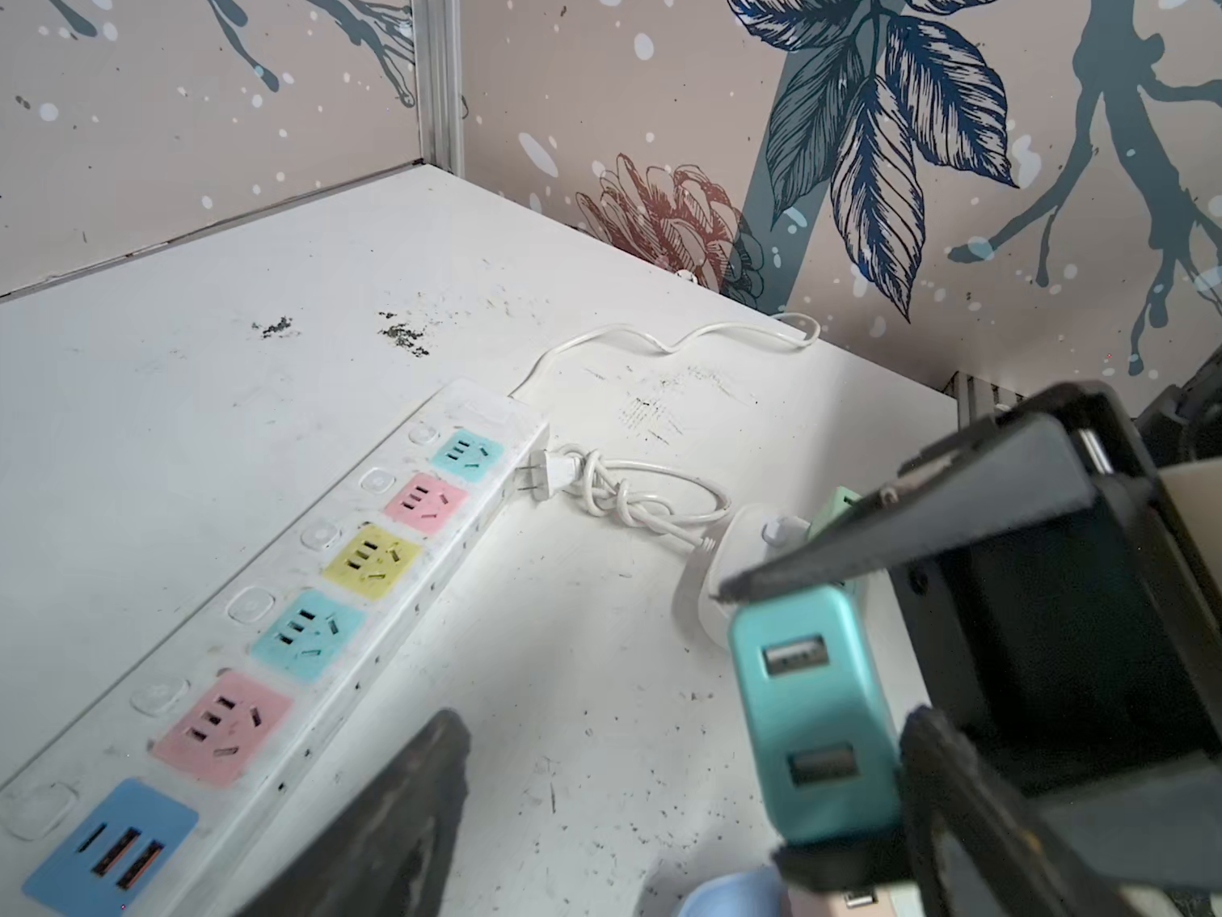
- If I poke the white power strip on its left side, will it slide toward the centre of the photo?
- Yes.
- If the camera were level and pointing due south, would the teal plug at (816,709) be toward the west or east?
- West.
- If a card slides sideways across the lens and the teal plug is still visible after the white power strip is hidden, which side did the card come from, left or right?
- Left.
